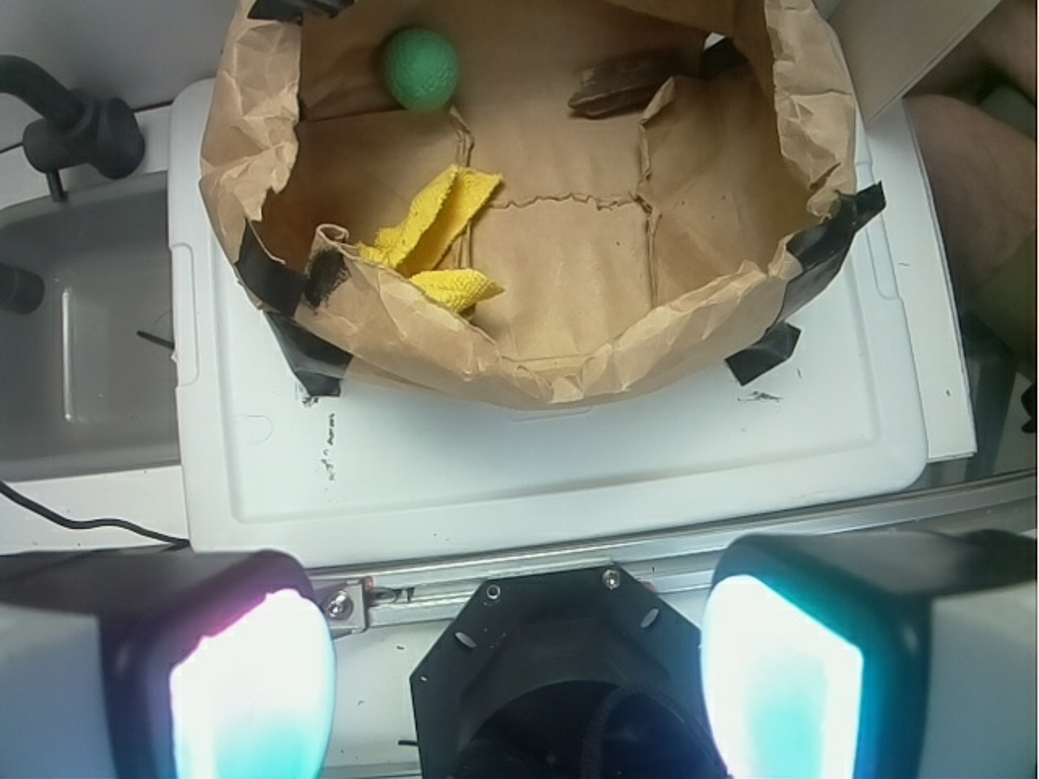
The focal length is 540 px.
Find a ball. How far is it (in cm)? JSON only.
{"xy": [421, 70], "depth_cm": 25.9}
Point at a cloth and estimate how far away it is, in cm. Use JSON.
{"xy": [434, 226], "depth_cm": 28.2}
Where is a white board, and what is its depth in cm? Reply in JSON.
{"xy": [536, 471], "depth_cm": 29.0}
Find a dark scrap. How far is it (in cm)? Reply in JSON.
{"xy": [627, 86], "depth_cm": 28.4}
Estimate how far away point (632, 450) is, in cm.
29.0
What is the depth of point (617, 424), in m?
0.29
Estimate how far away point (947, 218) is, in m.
0.32
